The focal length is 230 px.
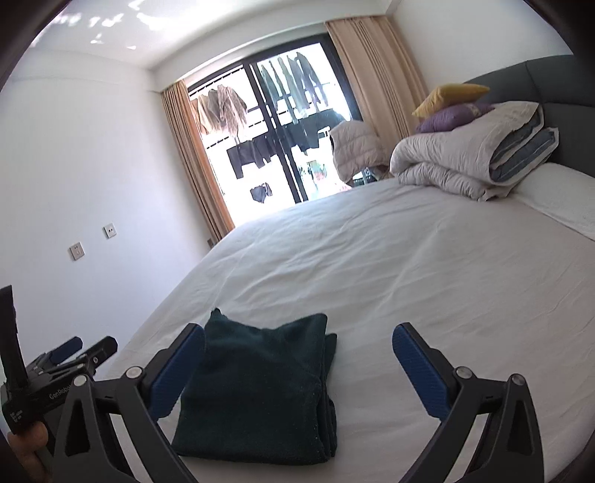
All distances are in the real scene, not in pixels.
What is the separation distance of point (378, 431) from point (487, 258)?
1.302 feet

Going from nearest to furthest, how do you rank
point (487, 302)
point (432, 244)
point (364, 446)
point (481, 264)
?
point (364, 446) < point (487, 302) < point (481, 264) < point (432, 244)

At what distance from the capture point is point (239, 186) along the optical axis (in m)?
3.232

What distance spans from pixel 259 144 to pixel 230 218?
1.346 metres

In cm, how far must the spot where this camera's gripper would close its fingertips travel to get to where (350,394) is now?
18.6

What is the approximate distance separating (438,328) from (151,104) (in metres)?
2.515

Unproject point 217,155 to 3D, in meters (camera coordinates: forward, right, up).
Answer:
(2.918, -1.206, 1.454)

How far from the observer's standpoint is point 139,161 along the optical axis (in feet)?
4.404

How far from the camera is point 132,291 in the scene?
1.142 metres

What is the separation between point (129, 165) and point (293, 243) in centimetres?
146.4

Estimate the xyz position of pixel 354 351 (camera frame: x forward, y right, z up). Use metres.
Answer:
(0.306, 0.078, -0.139)

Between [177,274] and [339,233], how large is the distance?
146.9 cm

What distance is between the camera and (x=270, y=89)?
210.7cm

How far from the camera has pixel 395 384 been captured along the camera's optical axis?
9.15 inches

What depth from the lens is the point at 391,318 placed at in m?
0.337

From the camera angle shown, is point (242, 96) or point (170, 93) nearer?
point (170, 93)

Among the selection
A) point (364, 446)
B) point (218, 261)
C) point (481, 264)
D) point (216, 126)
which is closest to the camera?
point (364, 446)

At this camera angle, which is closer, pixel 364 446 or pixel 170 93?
pixel 364 446

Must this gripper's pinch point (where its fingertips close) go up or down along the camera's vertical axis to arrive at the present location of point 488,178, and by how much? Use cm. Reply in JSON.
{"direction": "up", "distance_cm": 29.1}

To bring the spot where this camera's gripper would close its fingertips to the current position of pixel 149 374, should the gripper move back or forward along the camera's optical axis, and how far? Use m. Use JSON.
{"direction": "back", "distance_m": 0.063}

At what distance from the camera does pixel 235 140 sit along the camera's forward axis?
2858 mm

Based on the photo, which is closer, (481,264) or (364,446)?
(364,446)

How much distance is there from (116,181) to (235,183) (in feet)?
7.192

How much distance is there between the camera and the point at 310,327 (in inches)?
13.66

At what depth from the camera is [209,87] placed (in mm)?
2075

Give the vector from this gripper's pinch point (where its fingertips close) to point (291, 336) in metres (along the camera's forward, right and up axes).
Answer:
(0.212, -0.016, -0.089)

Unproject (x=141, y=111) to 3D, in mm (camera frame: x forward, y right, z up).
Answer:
(1326, -1400, 1268)
